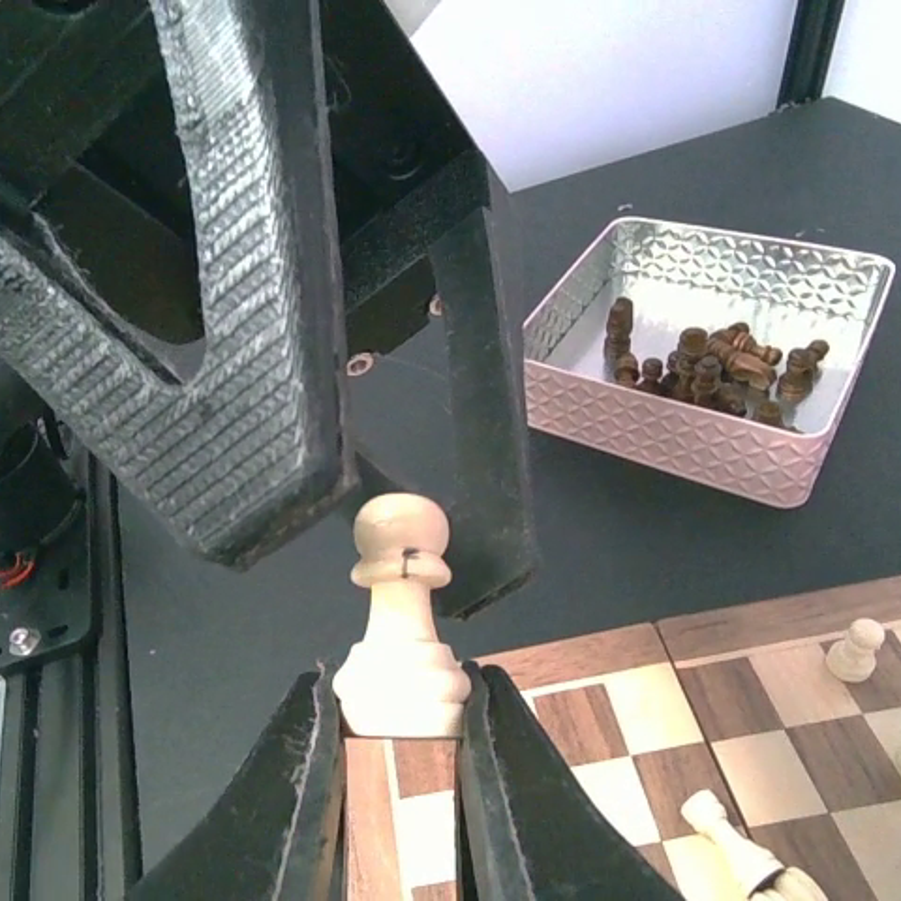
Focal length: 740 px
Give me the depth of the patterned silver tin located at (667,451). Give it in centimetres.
39.3 cm
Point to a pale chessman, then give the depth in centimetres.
(402,610), 8.4 cm
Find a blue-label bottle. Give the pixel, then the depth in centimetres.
can't see any blue-label bottle
